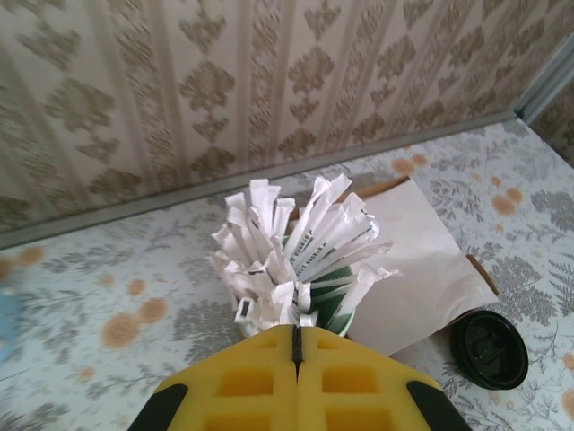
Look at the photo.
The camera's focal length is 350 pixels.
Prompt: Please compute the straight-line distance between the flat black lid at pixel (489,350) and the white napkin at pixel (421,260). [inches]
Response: Around 5.3 inches.

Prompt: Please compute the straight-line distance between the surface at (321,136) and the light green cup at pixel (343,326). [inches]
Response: Around 14.8 inches.

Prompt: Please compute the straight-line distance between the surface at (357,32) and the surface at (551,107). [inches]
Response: Around 22.3 inches.

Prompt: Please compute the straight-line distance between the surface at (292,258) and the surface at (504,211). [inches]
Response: Around 17.7 inches.

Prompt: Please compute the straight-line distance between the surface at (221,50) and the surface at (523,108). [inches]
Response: Around 28.0 inches.

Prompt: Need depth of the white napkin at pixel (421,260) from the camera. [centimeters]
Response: Around 46.1 centimeters.

